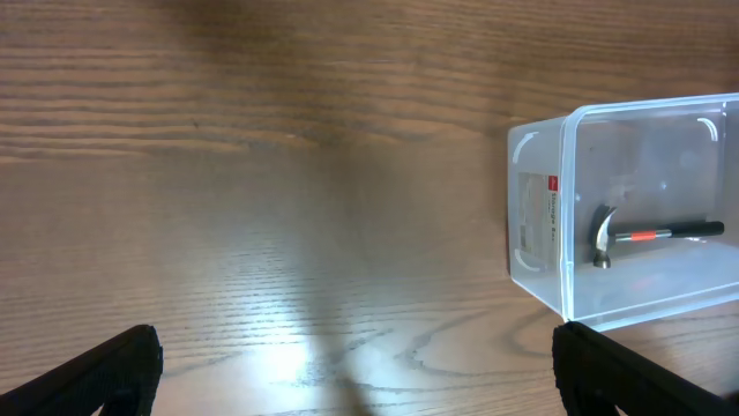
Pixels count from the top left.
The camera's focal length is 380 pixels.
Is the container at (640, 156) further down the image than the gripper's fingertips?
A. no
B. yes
A
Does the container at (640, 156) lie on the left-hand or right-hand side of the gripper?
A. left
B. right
B
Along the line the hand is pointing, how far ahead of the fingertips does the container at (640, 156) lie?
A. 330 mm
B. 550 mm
A
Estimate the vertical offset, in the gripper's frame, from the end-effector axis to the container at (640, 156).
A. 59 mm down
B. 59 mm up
A
